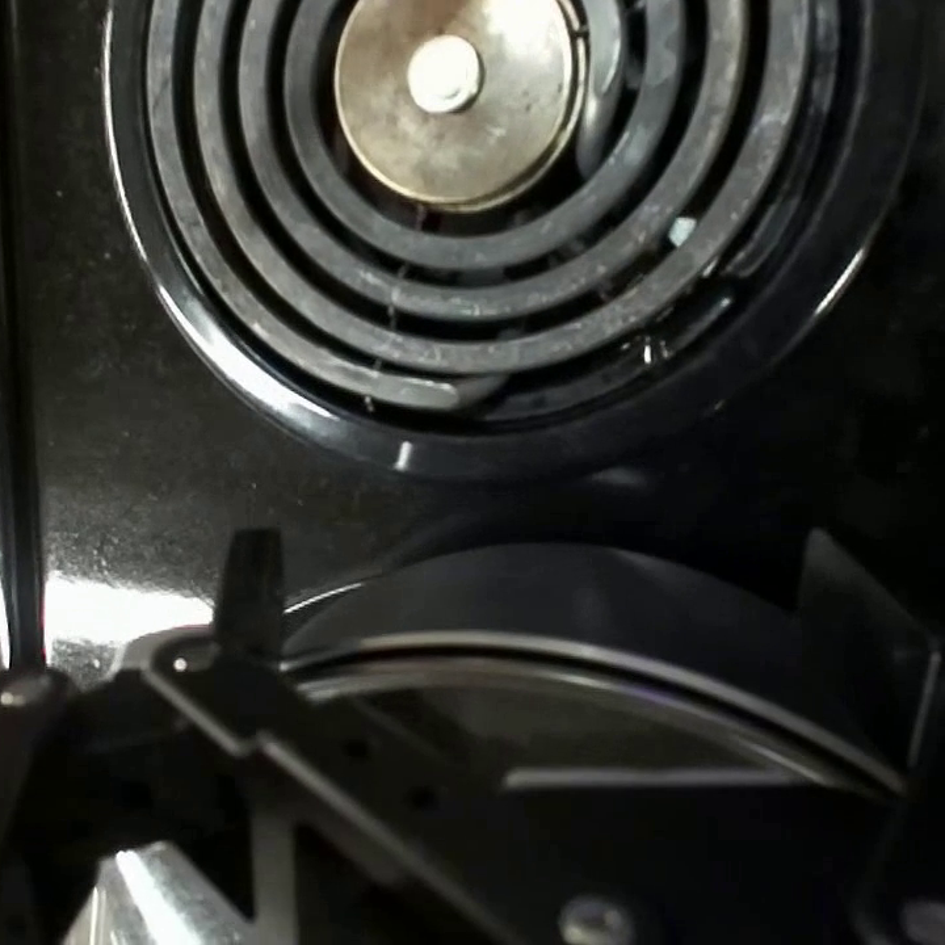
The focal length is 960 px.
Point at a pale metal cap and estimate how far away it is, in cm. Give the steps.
Location: (454, 131)
Opposite edges: (335, 106), (576, 106)
Span in pixels = 576 - 335 = 241 px
Actual span ≈ 5.3 cm
Depth = focal length · actual span / span in pixels = 960 · 5.3 / 241 = 21.1 cm
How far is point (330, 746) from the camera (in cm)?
9.2
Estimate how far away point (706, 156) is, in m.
0.195
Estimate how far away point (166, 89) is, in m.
0.228
